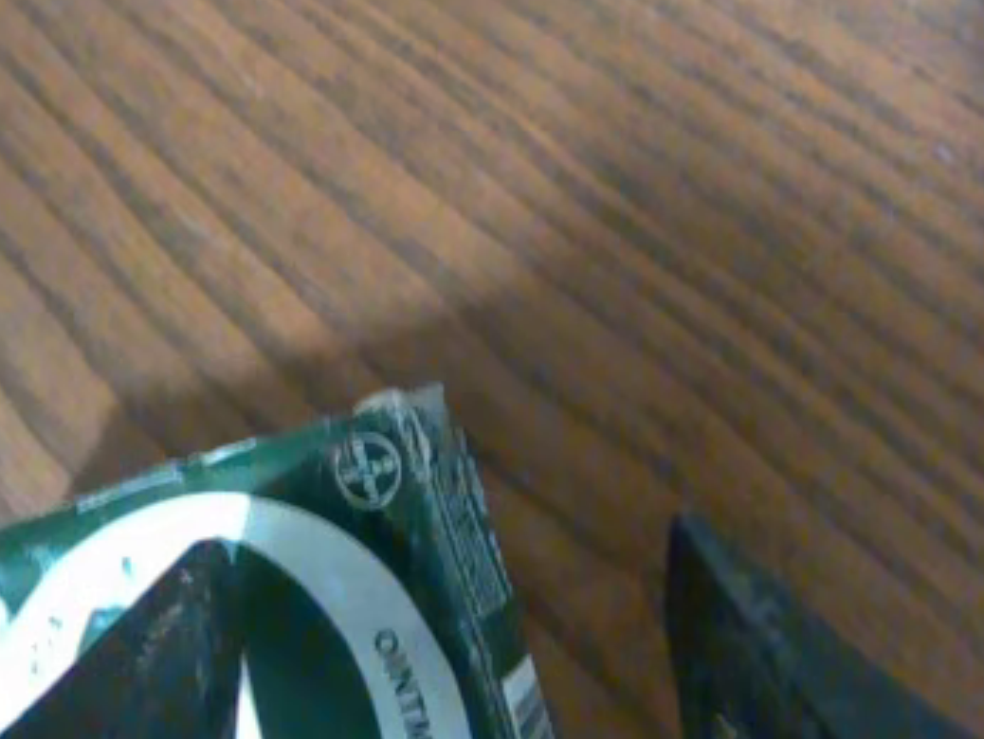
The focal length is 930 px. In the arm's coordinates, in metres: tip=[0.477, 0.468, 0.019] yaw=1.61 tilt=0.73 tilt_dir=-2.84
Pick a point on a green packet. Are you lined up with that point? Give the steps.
Green packet: at (391, 680)
Where the gripper would land if lowered vertically: (427, 612)
Gap right in the picture ≈ -0.003 m
Gap up in the picture ≈ -0.006 m
Picture right, in the arm's axes = (cos(yaw), sin(yaw)) = (cos(1.61), sin(1.61)) = (-0.039, 0.999)
Picture up, in the arm's axes = (-sin(yaw), cos(yaw)) = (-0.999, -0.039)
Move = gap right · picture right + gap up · picture up = -0.003 · (-0.039, 0.999) + (-0.006) · (-0.999, -0.039) = (0.006, -0.003) m
New position = tip + move = (0.477, 0.468) + (0.006, -0.003) = (0.483, 0.465) m
Distance to move = √(0.006² + (-0.003)²) = 0.007 m
Lined up (within 0.02 m)? 0.007 < 0.02, so yes
